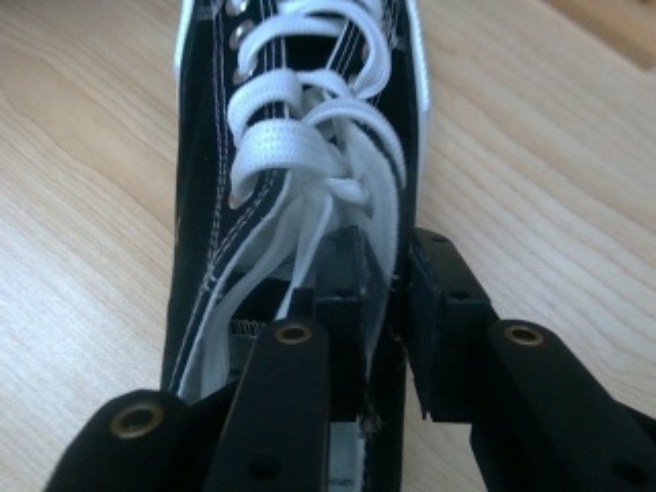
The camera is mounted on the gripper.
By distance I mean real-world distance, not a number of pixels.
Euclidean distance the spot at pixel (536, 37) to the spot at pixel (581, 351) = 14 cm.
the spot at pixel (519, 234) to the spot at pixel (372, 80) dist = 10 cm.
camera depth of the spot at pixel (519, 234) = 18 cm.
sensor-to-spot at pixel (581, 351) distance = 17 cm.
greater camera distance (the spot at pixel (372, 80), the spot at pixel (99, 203)) = The spot at pixel (99, 203).
farther object (the spot at pixel (308, 91) | the spot at pixel (536, 37)) = The spot at pixel (536, 37).
the spot at pixel (308, 91) to the spot at pixel (99, 203) dist = 10 cm.
lens-to-spot at pixel (89, 326) distance = 16 cm.
